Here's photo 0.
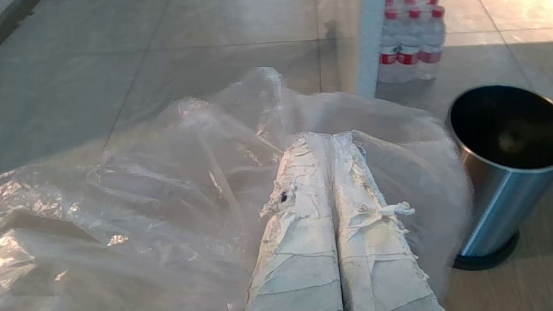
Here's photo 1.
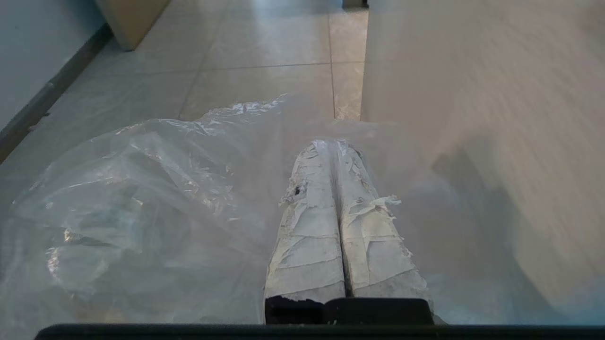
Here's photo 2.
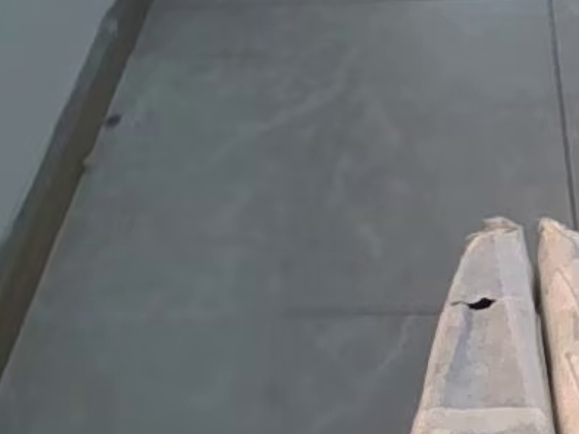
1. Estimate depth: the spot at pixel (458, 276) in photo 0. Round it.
I'd say 0.73 meters.
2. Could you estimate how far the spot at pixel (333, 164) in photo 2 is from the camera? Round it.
1.21 meters.
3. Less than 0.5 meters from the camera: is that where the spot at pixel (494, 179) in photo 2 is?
No
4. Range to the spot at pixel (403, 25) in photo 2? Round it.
Around 1.41 meters.
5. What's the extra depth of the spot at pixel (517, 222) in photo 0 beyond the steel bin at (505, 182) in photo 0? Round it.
The gap is 0.09 meters.
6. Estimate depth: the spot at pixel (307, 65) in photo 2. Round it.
Somewhere near 1.37 meters.
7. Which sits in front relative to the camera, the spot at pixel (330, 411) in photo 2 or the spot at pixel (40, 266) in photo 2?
Pretty sure it's the spot at pixel (330, 411) in photo 2.
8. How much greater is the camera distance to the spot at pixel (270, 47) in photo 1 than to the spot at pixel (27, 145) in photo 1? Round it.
About 0.34 meters further away.
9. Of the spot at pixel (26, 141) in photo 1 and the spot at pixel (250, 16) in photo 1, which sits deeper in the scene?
The spot at pixel (250, 16) in photo 1 is the farther one.
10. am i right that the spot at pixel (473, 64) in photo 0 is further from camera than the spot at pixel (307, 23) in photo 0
No
